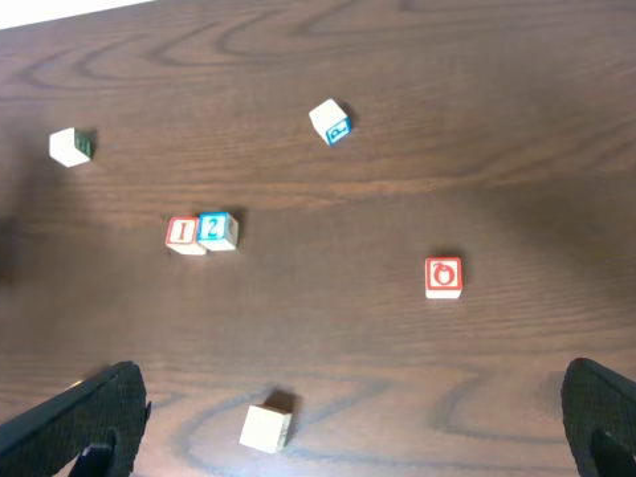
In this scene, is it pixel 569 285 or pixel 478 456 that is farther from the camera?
pixel 569 285

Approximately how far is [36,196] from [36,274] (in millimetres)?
102

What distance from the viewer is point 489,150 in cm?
43.0

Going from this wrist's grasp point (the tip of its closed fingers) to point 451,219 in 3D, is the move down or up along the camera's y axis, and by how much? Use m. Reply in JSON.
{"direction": "up", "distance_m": 0.053}

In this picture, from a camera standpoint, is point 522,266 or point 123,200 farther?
point 123,200

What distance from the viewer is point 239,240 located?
459 mm

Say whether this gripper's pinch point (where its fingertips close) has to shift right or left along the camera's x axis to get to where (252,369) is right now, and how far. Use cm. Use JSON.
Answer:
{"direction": "left", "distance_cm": 6.7}

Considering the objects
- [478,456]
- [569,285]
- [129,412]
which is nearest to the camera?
[129,412]

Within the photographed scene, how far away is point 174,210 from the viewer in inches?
19.25

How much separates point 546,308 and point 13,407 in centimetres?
52.6

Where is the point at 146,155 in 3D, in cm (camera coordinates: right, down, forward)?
(-20.2, -9.9, 52.4)

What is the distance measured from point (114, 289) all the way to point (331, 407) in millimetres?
263

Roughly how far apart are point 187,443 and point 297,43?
46.0 centimetres

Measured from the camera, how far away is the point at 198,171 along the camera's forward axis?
500 millimetres

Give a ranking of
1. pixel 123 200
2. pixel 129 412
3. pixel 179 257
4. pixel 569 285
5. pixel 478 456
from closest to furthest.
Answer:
pixel 129 412
pixel 478 456
pixel 569 285
pixel 179 257
pixel 123 200

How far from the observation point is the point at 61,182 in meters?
0.54

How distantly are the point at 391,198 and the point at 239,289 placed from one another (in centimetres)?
18.0

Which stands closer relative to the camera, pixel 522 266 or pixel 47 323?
pixel 522 266

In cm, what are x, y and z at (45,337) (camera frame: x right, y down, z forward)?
(-28.5, 10.4, 47.1)

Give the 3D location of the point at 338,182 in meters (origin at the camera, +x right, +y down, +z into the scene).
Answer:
(0.023, -0.060, 0.456)

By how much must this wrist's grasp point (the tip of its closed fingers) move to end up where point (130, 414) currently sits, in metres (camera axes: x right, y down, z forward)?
(-0.047, 0.004, 0.001)

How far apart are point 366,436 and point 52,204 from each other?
0.44 metres

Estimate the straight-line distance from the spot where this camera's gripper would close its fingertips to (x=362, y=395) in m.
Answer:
0.30

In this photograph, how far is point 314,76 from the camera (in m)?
0.51

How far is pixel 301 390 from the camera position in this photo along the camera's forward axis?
0.39m

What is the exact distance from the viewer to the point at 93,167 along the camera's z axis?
536 millimetres

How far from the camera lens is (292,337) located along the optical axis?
0.41 metres
